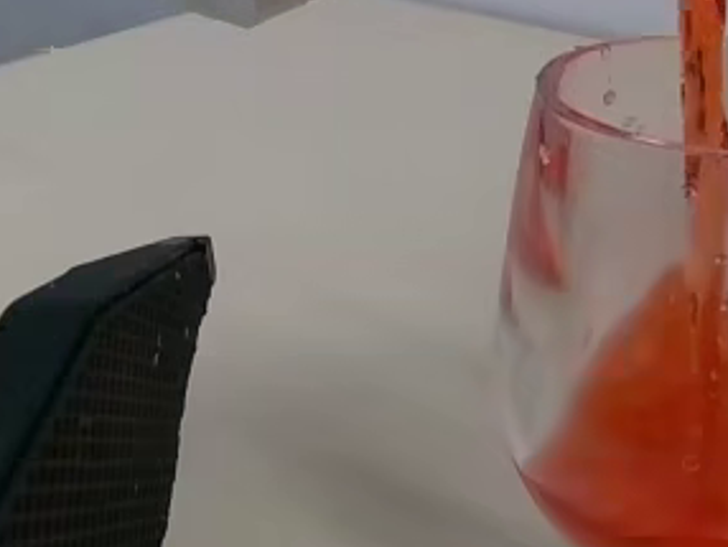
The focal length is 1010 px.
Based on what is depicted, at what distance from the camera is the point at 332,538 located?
1.037ft

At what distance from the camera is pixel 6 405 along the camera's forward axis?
69 mm

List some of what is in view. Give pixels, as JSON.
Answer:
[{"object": "drink", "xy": [696, 47]}, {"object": "wine glass", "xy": [711, 326]}]

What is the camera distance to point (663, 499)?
0.164m

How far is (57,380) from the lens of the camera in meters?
0.071

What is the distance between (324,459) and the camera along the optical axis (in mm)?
347

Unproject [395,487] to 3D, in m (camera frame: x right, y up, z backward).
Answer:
(0.011, -0.068, -0.332)

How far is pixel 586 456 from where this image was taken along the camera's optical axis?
169 millimetres

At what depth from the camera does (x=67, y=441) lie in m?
0.070

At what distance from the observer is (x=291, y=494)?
334 millimetres

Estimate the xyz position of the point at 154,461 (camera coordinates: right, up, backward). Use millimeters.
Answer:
(-17, -15, -87)
